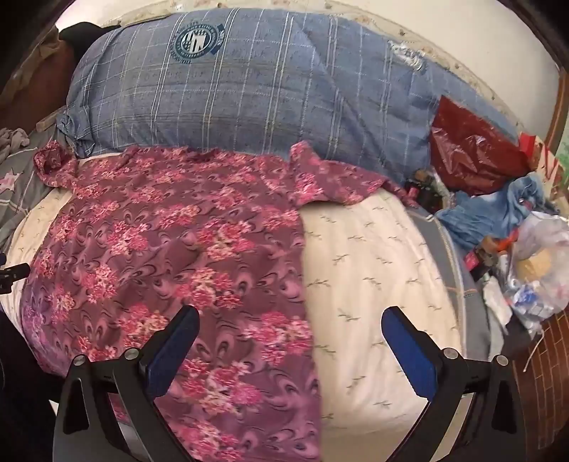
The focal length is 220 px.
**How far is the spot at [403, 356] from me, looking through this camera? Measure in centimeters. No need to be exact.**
8 centimeters.

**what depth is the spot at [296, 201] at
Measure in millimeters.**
284 millimeters.

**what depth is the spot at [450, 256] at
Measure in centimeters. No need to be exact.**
27 centimeters.

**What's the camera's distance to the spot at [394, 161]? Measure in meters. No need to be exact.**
0.46 meters.

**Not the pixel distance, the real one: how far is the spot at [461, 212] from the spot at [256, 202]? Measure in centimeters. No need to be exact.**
40 centimeters.

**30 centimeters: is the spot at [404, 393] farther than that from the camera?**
No.

